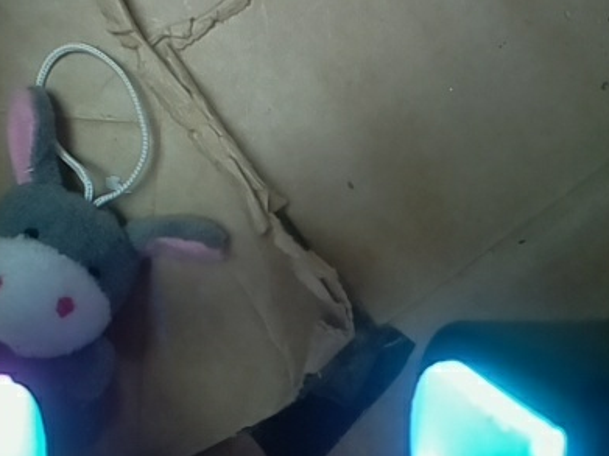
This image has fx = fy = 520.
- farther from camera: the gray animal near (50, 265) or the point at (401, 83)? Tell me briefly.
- Looks like the point at (401, 83).
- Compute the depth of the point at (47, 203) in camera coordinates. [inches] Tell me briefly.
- The point at (47, 203) sits about 4.6 in away.
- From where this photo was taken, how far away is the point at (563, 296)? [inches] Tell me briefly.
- It's about 5.6 in away.
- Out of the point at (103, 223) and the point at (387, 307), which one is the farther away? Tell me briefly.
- That would be the point at (387, 307).
